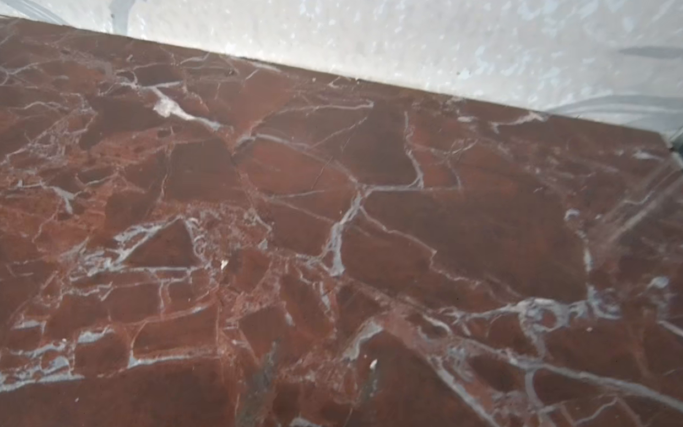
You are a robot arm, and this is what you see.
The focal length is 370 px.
How far does point (545, 355) lie from the point of view of this shot?
[A] 23 mm
[B] 108 mm
[C] 50 mm
[D] 234 mm
Answer:
D
Give the depth of point (204, 153) relative to the camera.
[A] 283 mm
[B] 501 mm
[C] 90 mm
[D] 160 mm
Answer:
A
Quick one: depth of point (222, 144)?
[A] 611 mm
[B] 294 mm
Answer:
B
How far from the camera would you say point (336, 276) is?
[A] 235 mm
[B] 464 mm
Answer:
A
How far back from the lens is point (355, 126)?
[A] 343 mm
[B] 510 mm
Answer:
A
